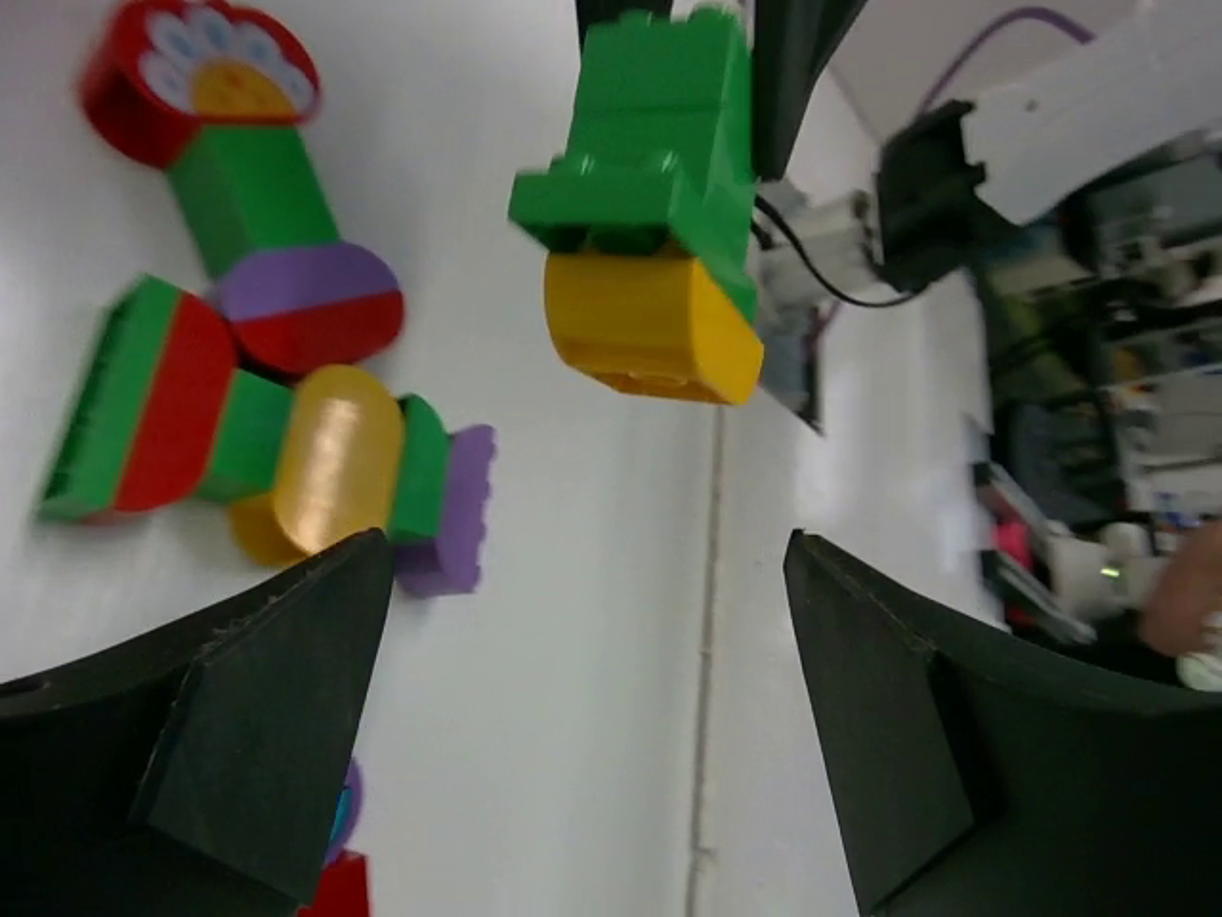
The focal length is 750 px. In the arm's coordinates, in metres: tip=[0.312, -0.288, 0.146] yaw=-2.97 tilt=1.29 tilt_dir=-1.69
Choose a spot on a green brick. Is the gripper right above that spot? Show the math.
Green brick: at (243, 182)
Going straight down, the gripper lands at: (297, 608)
Offset right in the image ≈ -0.046 m
Offset up in the image ≈ 0.121 m
Image right, in the arm's axes = (cos(yaw), sin(yaw)) = (cos(-2.97), sin(-2.97)) = (-0.985, -0.171)
Image up, in the arm's axes = (-sin(yaw), cos(yaw)) = (0.171, -0.985)
Move = offset right · image right + offset up · image up = -0.046 · (-0.985, -0.171) + 0.121 · (0.171, -0.985) = (0.066, -0.111) m
New position = tip + move = (0.312, -0.288) + (0.066, -0.111) = (0.378, -0.399) m
Distance to move = √(0.066² + (-0.111)²) = 0.129 m
Lined up (within 0.02 m)? 0.129 ≥ 0.02, so no
